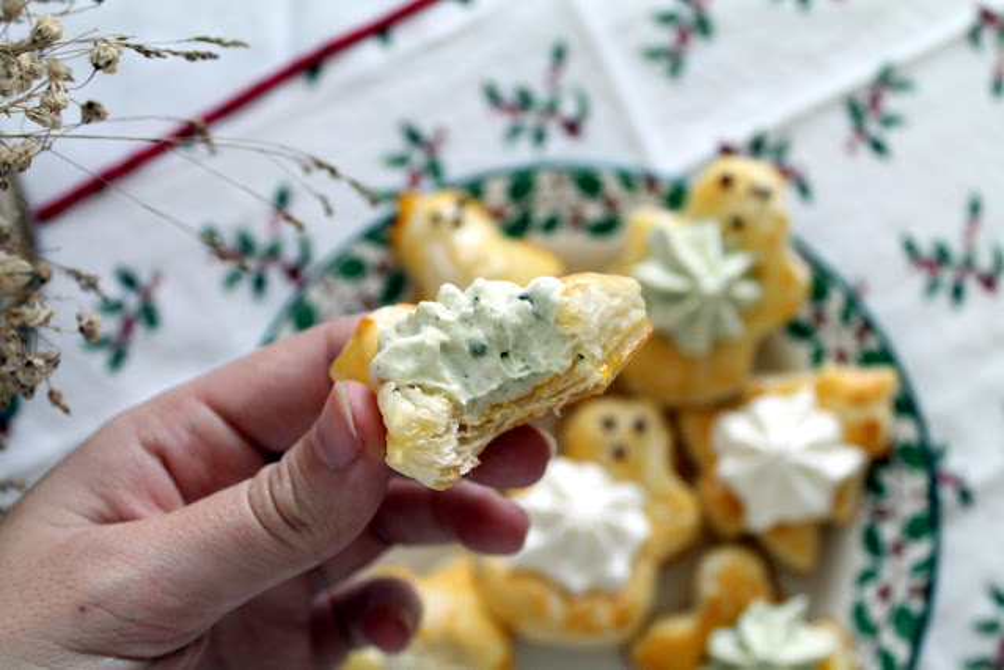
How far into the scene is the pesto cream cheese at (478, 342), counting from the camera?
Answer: Looks like 29.7 centimetres.
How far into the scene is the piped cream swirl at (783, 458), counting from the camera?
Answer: Looks like 44.5 centimetres.
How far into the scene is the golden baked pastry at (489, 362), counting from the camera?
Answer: Looks like 29.7 centimetres.
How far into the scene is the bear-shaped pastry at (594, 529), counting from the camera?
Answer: Looks like 44.1 centimetres.
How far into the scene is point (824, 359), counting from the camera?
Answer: Looks like 46.5 centimetres.
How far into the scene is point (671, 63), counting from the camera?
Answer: Looks like 50.2 centimetres.
